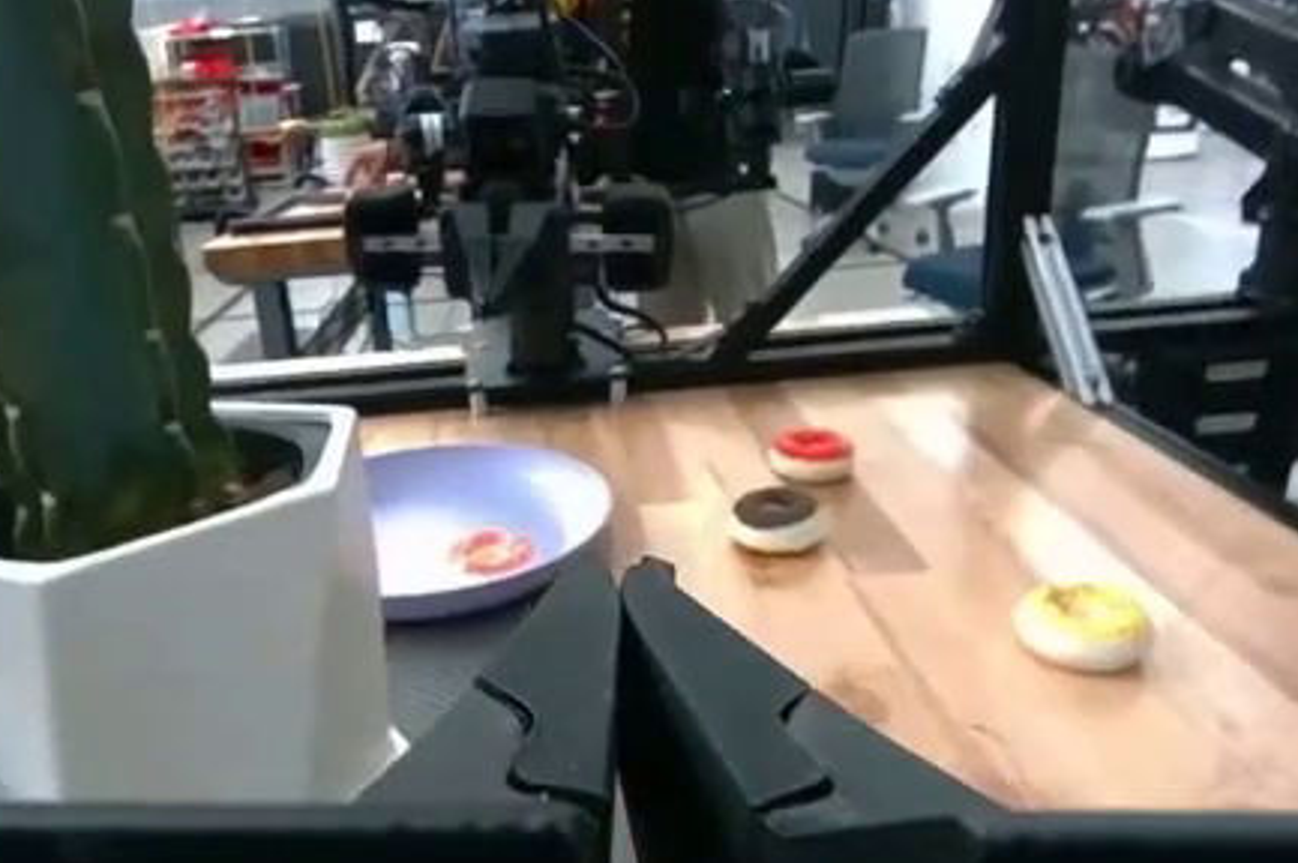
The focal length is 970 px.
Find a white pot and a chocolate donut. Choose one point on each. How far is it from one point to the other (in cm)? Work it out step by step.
White pot: at (154, 672), depth ~ 25.0 cm
Chocolate donut: at (774, 513), depth ~ 50.0 cm
Gap across the image ~ 22.2 cm
Depth gap = 50.0 - 25.0 = 25.0 cm
Straight-line distance = sqrt(gap across the image**2 + depth gap**2) = sqrt(22.2**2 + 25.0**2) = 33.4 cm
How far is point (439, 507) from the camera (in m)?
0.573
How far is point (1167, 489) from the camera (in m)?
0.529
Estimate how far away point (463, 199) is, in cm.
55.6
